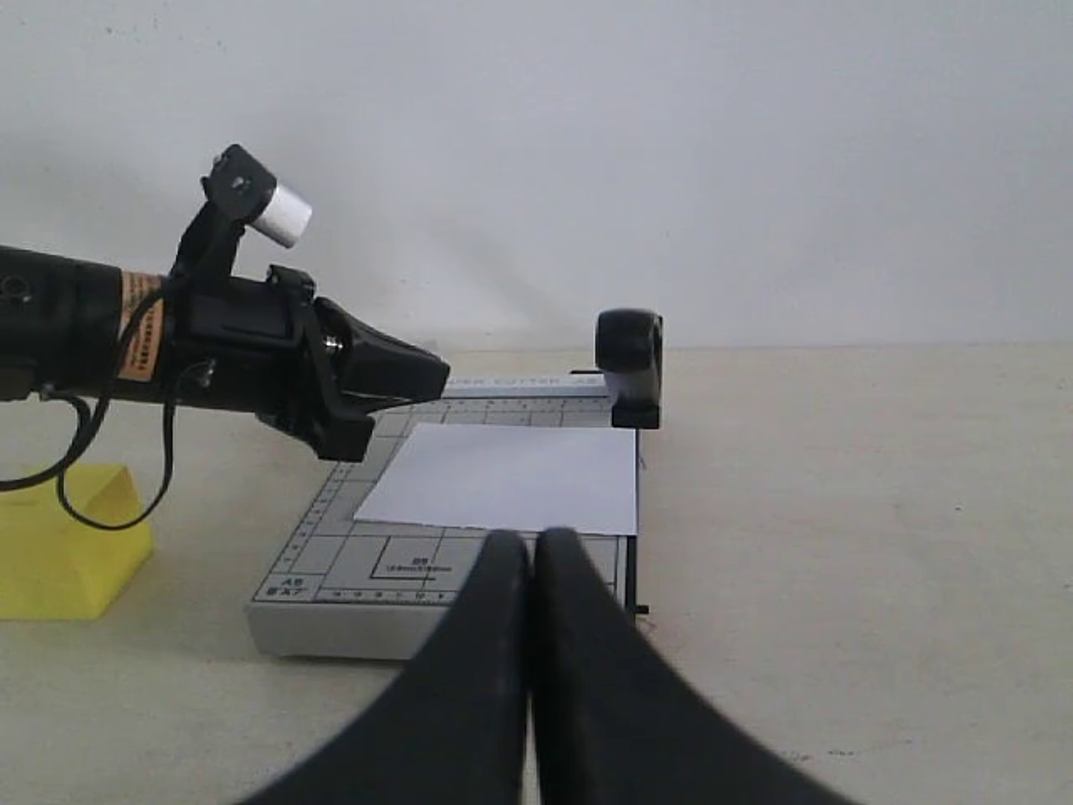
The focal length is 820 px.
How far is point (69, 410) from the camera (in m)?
0.672
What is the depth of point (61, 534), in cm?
41.8
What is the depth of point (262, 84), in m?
0.643
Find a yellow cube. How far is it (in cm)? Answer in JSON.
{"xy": [64, 569], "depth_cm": 42.8}
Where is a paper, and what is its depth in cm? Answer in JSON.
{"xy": [456, 477], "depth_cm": 46.8}
